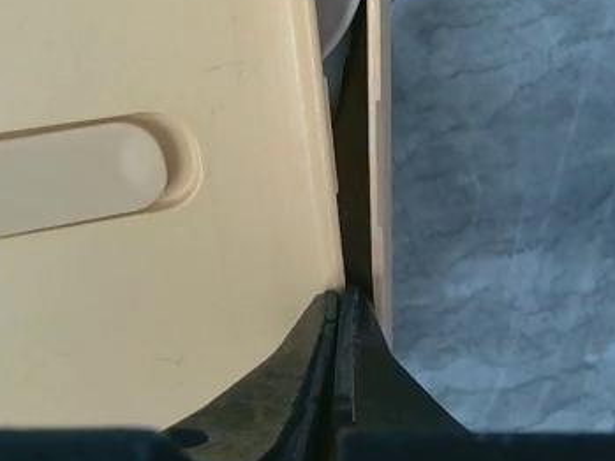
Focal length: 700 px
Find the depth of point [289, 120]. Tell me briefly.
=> Maybe 13.1 cm.
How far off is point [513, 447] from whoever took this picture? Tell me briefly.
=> Roughly 3.3 cm.
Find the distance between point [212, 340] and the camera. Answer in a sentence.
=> That's 15.4 cm.
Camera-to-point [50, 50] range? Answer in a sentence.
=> The camera is 13.1 cm from point [50, 50].
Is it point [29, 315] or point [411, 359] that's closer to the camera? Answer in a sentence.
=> That would be point [29, 315].
